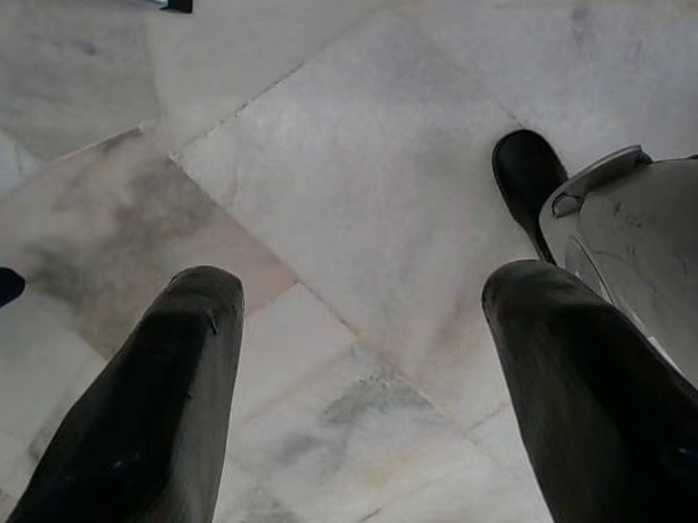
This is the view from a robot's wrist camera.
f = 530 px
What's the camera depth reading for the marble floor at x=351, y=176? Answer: About 0.626 m.
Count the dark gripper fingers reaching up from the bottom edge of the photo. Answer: There are two dark gripper fingers.
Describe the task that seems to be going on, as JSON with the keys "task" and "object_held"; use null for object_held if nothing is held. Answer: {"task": "unclear; the open gripper is pointed at the floor", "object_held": null}
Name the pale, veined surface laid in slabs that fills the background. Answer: Marble tile floor
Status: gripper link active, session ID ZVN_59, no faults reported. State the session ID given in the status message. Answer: The session ID is ZVN_59.
